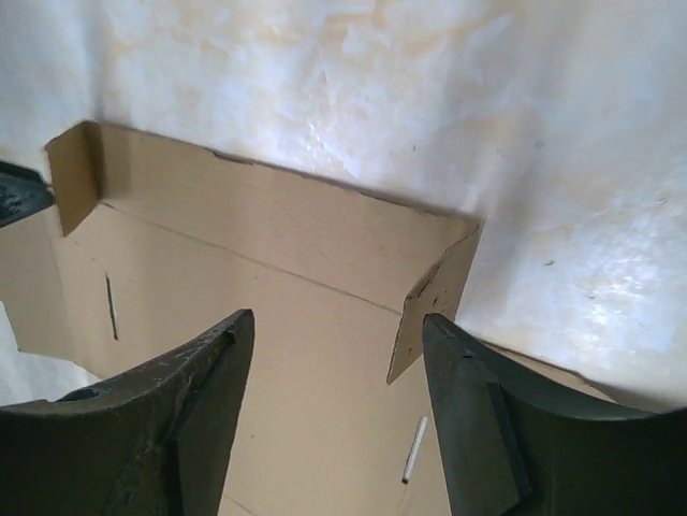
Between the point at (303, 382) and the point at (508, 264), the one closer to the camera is the point at (508, 264).
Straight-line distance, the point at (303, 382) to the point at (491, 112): 20 centimeters.
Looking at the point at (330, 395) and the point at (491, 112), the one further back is the point at (330, 395).
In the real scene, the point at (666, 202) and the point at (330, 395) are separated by 20 centimeters, point to point.
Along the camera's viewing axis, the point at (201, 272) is 28 centimeters out.
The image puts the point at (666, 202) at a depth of 16 centimeters.
